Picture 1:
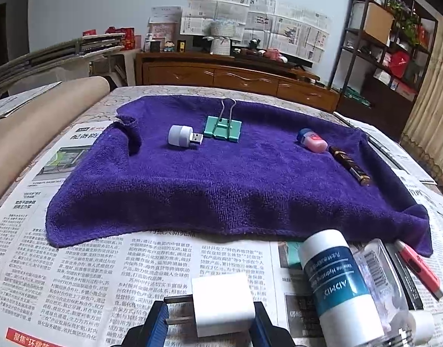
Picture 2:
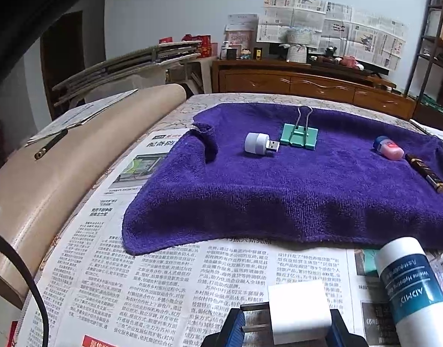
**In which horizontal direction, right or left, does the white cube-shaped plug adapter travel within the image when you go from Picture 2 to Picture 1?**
left

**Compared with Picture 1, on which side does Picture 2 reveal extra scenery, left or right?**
left

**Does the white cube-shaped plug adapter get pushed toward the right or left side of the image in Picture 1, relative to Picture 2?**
left

